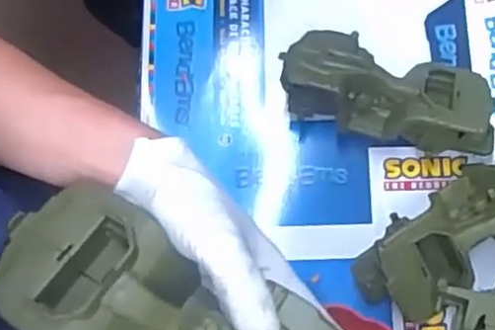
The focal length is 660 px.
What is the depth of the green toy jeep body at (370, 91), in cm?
57.3
